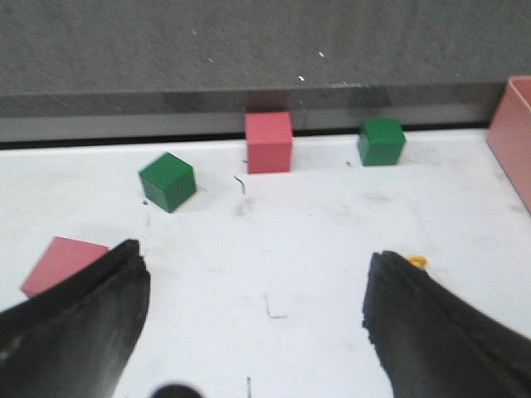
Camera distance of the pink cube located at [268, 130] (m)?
0.525 m
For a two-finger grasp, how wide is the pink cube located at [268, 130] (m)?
0.056 m
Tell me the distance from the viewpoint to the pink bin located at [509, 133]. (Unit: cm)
53.9 cm
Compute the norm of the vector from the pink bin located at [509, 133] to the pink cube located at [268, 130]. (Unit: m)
0.317 m
